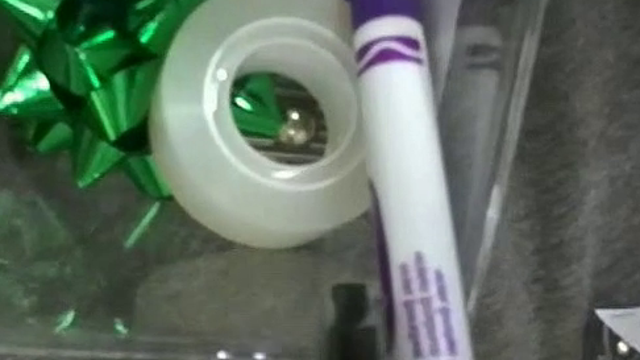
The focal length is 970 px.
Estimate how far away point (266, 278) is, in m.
0.255
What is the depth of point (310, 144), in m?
0.215
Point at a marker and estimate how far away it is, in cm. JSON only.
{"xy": [412, 185], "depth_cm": 17.4}
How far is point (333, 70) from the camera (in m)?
0.200
